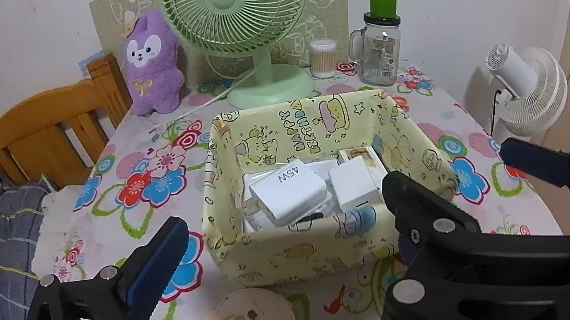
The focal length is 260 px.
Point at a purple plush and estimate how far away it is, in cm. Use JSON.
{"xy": [150, 61], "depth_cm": 42.8}
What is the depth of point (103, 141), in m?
0.588
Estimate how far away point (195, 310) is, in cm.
19.5
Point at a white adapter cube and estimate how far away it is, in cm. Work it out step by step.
Location: (353, 184)
Edges: (334, 193), (372, 177)
Span in pixels = sqrt((372 - 334)**2 + (193 - 177)**2) = 41 px
Physical span ~ 3.9 cm
Depth = focal length * physical span / span in pixels = 260 * 3.9 / 41 = 24.7 cm
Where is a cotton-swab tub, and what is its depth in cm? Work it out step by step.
Location: (322, 56)
Edges: (310, 58), (336, 58)
Span in pixels = 336 - 310 = 26 px
Physical span ~ 5.4 cm
Depth = focal length * physical span / span in pixels = 260 * 5.4 / 26 = 54.0 cm
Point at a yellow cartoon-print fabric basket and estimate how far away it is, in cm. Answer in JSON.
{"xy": [298, 254], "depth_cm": 16.2}
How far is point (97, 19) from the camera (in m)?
0.412
